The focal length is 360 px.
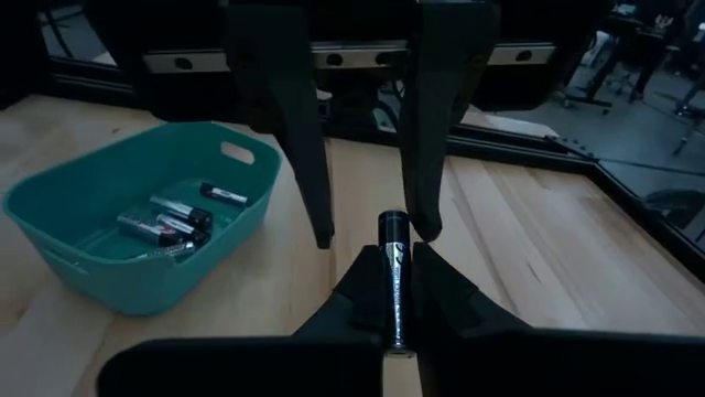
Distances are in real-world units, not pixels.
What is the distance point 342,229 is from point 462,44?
0.710ft

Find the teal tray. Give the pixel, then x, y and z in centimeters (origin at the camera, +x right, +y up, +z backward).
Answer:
(176,221), at (-13.5, -1.6, -26.8)

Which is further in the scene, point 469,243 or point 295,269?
point 469,243

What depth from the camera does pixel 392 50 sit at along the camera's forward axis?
13.9cm

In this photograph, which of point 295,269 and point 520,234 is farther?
point 520,234

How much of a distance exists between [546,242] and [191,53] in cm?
36.3

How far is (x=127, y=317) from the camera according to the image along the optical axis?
8.38 inches

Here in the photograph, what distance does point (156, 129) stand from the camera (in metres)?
0.279

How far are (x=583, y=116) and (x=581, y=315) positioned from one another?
4122mm

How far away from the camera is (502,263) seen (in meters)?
0.326

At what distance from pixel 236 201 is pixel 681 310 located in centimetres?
41.2

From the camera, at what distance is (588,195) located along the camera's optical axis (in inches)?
18.62

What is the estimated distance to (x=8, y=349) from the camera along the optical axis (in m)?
0.187

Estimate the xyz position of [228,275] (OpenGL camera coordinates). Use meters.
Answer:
(-0.091, -0.053, -0.253)

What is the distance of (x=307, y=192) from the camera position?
10.8 centimetres

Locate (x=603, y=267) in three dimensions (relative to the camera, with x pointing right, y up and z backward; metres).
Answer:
(0.245, -0.067, -0.352)

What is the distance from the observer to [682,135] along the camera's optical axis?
380.0 cm

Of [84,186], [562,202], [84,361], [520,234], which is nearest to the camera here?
[84,361]
